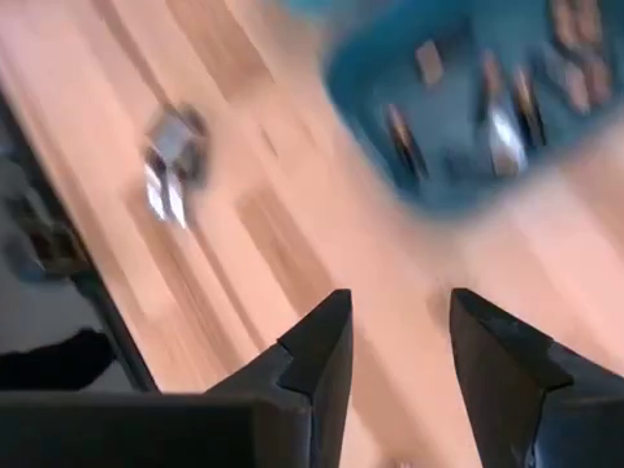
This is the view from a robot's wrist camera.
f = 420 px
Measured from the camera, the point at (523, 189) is 293 mm away.
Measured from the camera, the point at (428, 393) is 303 mm away.
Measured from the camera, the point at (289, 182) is 353 mm away.
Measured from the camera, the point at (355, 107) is 313 mm away.
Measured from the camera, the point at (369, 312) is 322 mm away.
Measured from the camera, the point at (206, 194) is 377 mm away.
